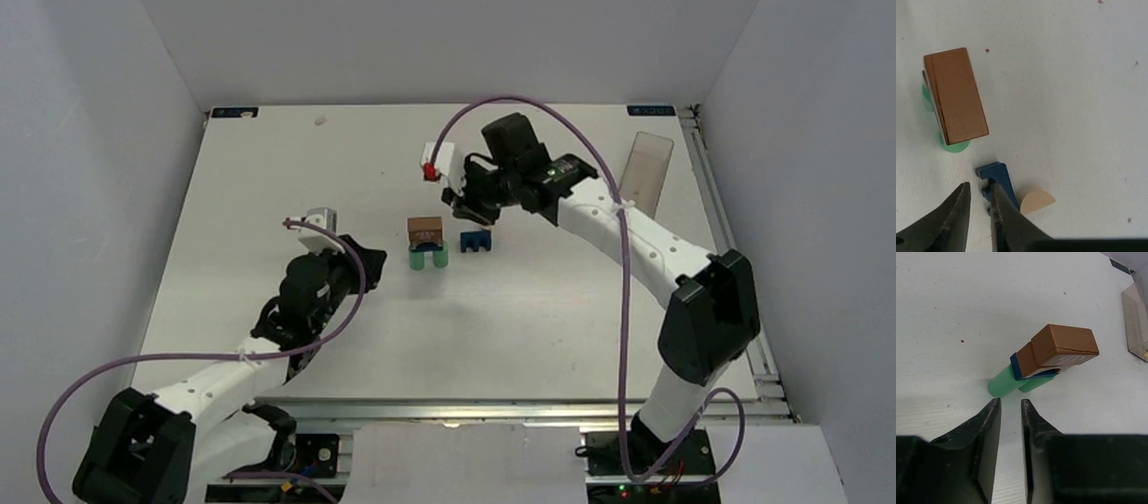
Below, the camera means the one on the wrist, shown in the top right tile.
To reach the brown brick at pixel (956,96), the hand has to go left.
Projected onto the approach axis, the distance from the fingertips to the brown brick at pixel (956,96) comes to 7 cm.
